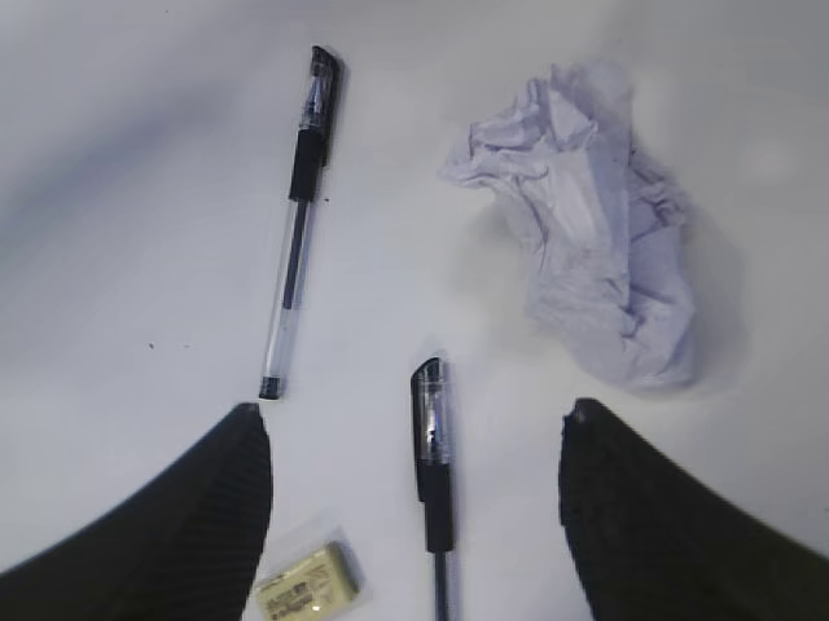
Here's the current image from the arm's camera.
| tool tip to the yellow eraser along axis (mm) | 68 |
| the pen at (317,113) distance from fingertips (mm) | 187 |
| alignment offset from the tool axis to the yellow eraser (mm; use signs: + is right and down) | [-34, +123] |
